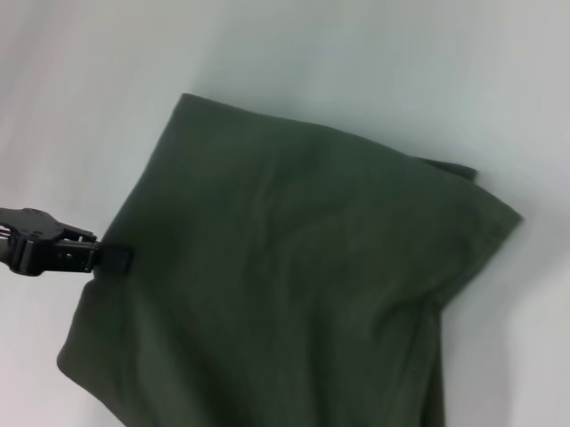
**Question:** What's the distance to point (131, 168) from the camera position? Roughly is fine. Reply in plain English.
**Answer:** From the lens, point (131, 168) is about 47 cm away.

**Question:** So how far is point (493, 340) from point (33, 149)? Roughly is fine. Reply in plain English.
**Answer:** Point (33, 149) lies at a distance from point (493, 340) of about 47 cm.

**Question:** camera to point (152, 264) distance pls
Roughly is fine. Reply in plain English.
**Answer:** Measured from the camera, point (152, 264) is 40 cm away.

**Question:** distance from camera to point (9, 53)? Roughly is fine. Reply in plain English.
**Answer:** Point (9, 53) is at a depth of 62 cm.

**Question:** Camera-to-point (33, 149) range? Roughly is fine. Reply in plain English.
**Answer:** Seen from the camera, point (33, 149) lies at a depth of 55 cm.

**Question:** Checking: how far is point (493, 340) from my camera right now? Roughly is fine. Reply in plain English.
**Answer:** From the viewpoint of this photo, point (493, 340) is 30 cm away.

